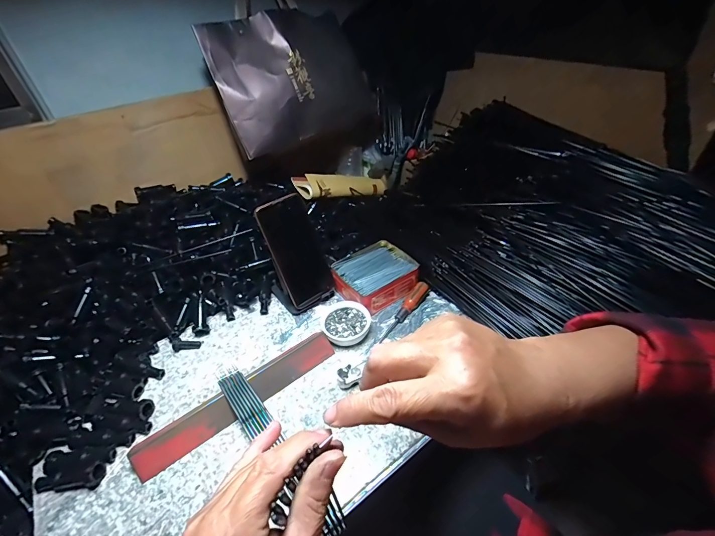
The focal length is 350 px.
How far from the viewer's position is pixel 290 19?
0.65m

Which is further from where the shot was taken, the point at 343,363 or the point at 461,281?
the point at 461,281

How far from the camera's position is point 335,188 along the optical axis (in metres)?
0.73

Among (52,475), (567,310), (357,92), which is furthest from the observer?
(357,92)

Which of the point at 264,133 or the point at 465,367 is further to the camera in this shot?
the point at 264,133

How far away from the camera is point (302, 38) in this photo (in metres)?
0.68

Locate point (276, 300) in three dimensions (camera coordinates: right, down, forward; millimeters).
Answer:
(-138, 56, 591)

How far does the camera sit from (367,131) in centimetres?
80.2

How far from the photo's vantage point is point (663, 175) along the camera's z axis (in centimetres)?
51.5

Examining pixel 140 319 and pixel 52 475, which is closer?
pixel 52 475

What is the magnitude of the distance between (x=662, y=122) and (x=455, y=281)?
1.353 feet

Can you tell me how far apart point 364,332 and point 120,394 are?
13.05 inches

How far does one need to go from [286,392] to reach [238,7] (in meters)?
0.64

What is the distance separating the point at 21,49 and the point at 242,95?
0.33 metres

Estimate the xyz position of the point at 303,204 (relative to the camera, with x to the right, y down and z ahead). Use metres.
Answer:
(-0.111, -0.130, 0.702)

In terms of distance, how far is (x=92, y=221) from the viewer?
0.59m

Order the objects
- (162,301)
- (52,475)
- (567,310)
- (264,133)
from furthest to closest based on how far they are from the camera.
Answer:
(264,133) → (162,301) → (567,310) → (52,475)

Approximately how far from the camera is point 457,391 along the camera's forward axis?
0.17 metres

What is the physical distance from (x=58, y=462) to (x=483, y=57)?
1002 millimetres

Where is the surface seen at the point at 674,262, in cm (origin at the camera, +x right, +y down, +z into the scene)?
(40.0, -0.7, 43.6)

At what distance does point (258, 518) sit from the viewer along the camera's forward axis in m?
0.16

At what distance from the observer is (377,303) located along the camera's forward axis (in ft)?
1.82

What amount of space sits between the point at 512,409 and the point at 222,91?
2.063ft
